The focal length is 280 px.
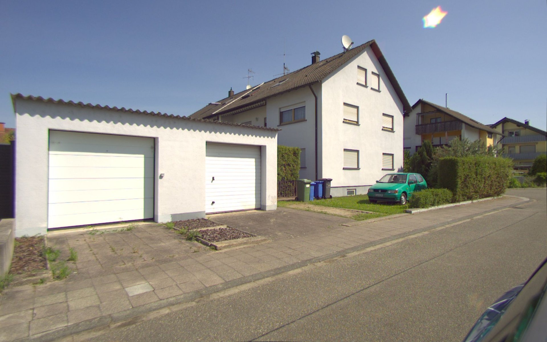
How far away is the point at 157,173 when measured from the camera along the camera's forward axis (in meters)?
7.78

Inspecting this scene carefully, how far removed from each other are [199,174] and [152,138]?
1.62 metres

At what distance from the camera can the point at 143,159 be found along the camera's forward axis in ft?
25.5

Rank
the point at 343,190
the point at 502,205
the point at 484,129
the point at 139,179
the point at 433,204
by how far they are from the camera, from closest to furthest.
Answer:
the point at 139,179
the point at 433,204
the point at 502,205
the point at 343,190
the point at 484,129

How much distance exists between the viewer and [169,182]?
312 inches

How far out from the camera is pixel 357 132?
60.7 feet

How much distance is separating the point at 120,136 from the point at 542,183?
1461 inches

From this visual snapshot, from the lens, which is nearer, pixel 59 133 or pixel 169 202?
pixel 59 133

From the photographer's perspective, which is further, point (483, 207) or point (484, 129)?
point (484, 129)

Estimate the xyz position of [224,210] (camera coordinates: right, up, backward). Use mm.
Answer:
(-1498, -1355, -9365)

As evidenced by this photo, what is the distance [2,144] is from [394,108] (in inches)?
873

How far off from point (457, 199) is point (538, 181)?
23.5m

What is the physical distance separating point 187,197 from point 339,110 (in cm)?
1198

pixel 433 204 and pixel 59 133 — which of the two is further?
pixel 433 204

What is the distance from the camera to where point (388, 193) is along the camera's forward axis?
12.2m

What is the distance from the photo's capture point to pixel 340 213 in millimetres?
9725

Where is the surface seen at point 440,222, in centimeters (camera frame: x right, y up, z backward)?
(506, -156, -841)

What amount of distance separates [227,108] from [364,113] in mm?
11053

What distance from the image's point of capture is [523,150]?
1930 inches

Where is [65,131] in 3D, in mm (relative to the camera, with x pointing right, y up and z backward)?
(-4822, 823, -6677)

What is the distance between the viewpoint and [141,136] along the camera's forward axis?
778 centimetres

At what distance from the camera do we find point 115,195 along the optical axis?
7361 mm

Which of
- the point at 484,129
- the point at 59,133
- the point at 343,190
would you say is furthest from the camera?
the point at 484,129
